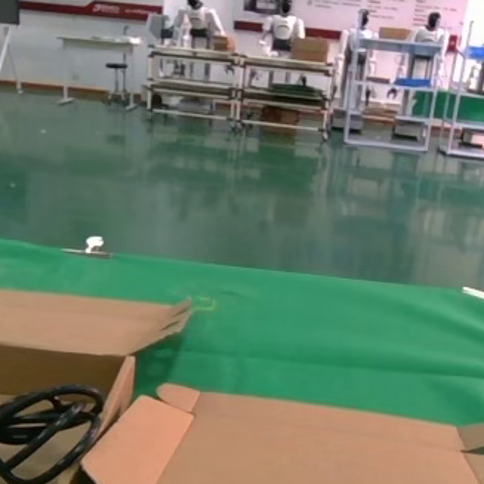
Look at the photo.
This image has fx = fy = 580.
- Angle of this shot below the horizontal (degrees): 19°
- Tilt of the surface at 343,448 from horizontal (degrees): 10°
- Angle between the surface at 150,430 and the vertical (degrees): 61°
